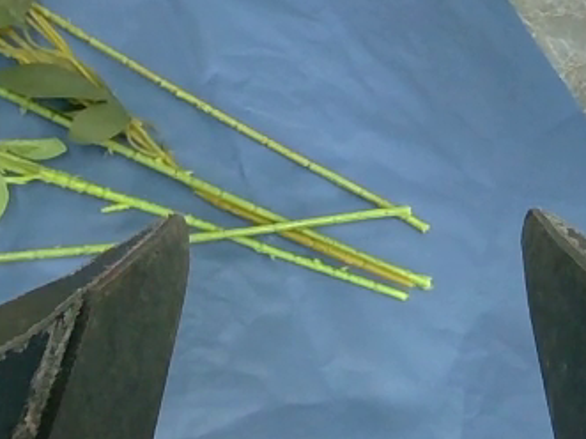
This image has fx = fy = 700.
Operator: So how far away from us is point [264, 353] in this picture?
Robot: Roughly 402 millimeters.
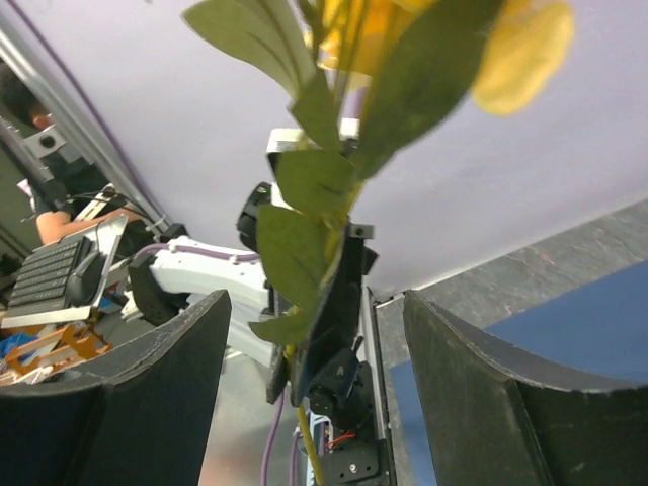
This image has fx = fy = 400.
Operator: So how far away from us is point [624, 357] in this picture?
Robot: Roughly 491 millimeters.
